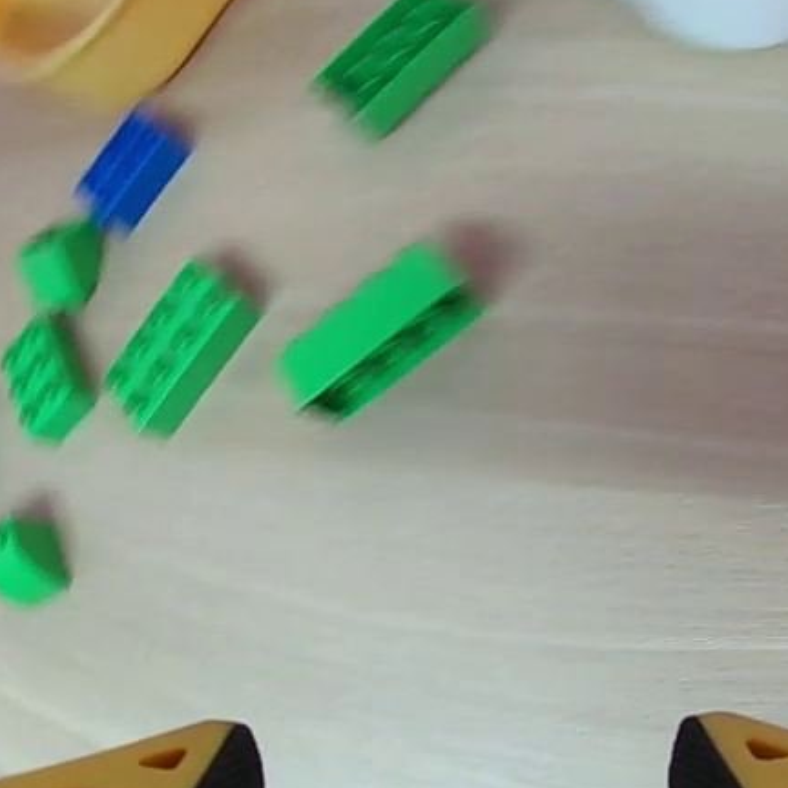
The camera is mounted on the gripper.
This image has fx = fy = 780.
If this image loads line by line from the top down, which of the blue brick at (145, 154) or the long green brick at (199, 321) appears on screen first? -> the blue brick
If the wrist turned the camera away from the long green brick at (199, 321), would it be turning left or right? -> right
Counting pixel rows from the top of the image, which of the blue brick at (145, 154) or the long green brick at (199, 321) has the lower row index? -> the blue brick
